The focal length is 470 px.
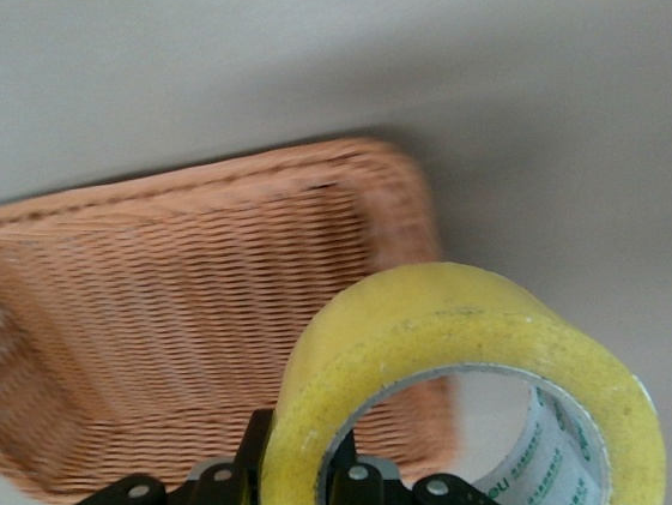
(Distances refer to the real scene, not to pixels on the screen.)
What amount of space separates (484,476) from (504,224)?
16.5 centimetres

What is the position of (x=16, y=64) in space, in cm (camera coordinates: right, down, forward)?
(-18.4, -10.8, 26.4)

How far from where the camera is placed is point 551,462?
0.15 meters

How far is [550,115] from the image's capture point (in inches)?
10.31

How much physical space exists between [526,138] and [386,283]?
0.18 m

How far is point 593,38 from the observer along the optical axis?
24.4cm

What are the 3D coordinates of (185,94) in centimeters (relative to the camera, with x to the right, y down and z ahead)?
(-8.7, -9.1, 26.7)

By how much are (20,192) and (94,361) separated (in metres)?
0.14

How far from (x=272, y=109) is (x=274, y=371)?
0.19m

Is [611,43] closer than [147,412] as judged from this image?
Yes

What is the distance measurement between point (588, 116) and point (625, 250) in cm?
9.3

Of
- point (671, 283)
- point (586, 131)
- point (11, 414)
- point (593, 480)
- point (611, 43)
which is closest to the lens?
point (593, 480)

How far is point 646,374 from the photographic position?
341 millimetres

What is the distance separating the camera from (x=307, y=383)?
0.12 m

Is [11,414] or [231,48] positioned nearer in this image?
[231,48]

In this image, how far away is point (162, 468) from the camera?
0.35 meters

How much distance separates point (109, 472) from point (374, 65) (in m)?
0.36

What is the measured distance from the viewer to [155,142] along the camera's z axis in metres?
0.28

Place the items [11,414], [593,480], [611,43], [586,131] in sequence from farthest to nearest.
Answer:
[11,414] > [586,131] > [611,43] > [593,480]

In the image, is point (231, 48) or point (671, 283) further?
point (671, 283)

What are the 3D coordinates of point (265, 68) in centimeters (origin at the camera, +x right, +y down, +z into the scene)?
(-3.9, -10.2, 25.9)

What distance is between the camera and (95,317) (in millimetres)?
337

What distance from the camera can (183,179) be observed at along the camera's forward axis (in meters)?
0.23
